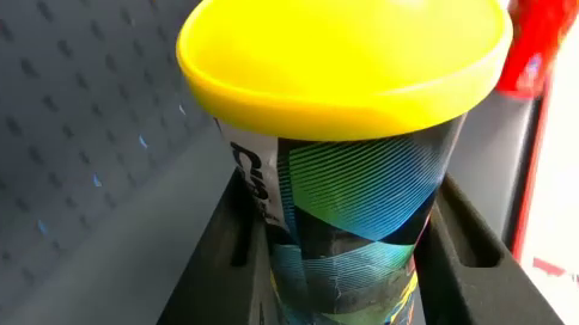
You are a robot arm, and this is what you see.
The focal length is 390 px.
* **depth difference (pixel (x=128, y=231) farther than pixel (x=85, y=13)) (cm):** 5.6
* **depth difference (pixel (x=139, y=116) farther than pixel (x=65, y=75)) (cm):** 6.2
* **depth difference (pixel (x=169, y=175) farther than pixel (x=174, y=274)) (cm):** 6.8
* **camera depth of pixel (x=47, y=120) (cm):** 25.2
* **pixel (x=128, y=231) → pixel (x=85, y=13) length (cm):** 15.7
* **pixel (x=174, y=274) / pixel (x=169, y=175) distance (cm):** 9.9
